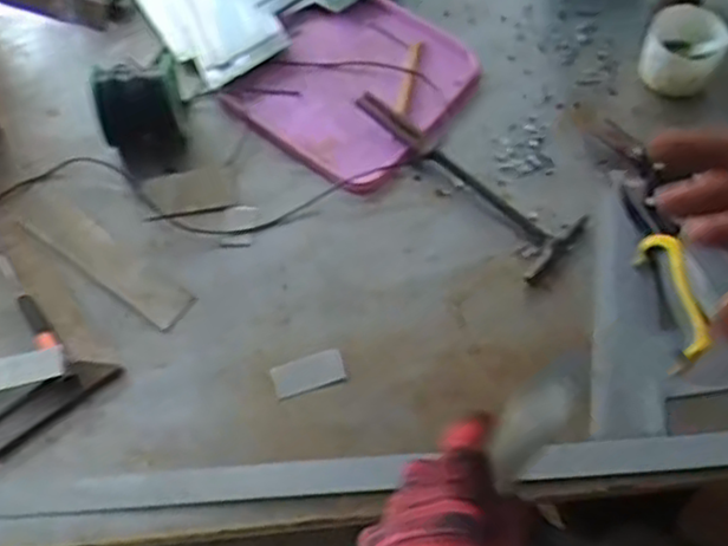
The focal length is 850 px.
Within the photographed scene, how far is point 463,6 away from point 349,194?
23.4cm

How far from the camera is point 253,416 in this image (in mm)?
640

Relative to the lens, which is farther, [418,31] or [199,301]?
[418,31]

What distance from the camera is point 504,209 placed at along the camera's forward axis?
0.718 metres

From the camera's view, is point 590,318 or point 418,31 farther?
point 418,31

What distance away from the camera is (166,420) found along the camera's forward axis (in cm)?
64.3

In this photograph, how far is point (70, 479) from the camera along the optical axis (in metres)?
0.627

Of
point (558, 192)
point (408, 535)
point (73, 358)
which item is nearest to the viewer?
point (408, 535)

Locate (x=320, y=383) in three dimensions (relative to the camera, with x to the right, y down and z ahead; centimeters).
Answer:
(-3.3, 8.5, 65.1)

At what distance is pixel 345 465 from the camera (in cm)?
60.4

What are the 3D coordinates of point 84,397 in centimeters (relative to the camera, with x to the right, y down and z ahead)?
(-21.1, 9.4, 65.2)

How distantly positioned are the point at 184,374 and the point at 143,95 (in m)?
0.241

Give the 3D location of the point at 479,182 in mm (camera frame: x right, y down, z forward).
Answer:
(100, -78, 731)

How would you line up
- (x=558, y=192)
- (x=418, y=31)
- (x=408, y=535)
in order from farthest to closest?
1. (x=418, y=31)
2. (x=558, y=192)
3. (x=408, y=535)

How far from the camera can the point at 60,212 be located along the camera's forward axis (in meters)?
0.729

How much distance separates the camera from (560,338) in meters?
0.671

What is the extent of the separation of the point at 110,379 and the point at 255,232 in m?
0.165

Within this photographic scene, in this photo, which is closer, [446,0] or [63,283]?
[63,283]

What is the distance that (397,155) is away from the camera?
73.4 cm

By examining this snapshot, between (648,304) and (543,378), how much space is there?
0.106m

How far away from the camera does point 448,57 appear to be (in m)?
0.785

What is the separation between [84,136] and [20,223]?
0.313 ft

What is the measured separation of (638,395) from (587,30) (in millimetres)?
365
